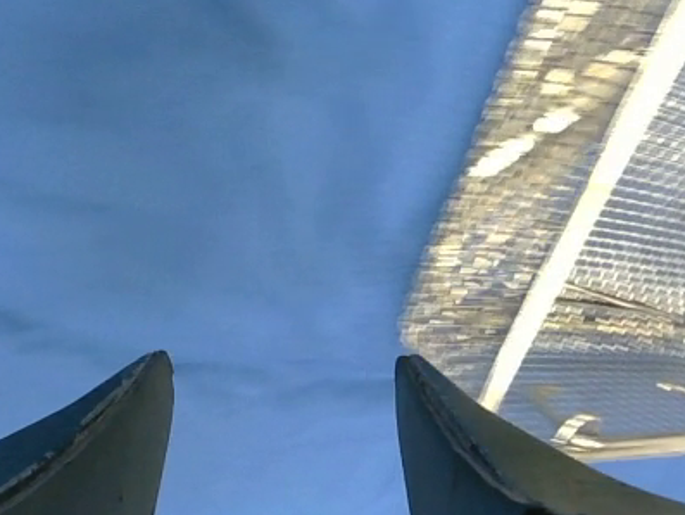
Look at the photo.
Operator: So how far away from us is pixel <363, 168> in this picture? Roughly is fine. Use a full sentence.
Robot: From the lens, pixel <363, 168> is about 24 centimetres away.
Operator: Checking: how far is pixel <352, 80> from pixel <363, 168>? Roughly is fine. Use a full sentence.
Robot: The actual distance between pixel <352, 80> and pixel <363, 168> is close to 3 centimetres.
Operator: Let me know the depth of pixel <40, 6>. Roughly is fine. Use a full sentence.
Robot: The z-distance from the camera to pixel <40, 6> is 18 centimetres.
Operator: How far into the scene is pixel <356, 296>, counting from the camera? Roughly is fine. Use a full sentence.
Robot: Pixel <356, 296> sits 27 centimetres from the camera.
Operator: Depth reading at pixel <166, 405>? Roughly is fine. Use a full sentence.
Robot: Pixel <166, 405> lies at roughly 14 centimetres from the camera.
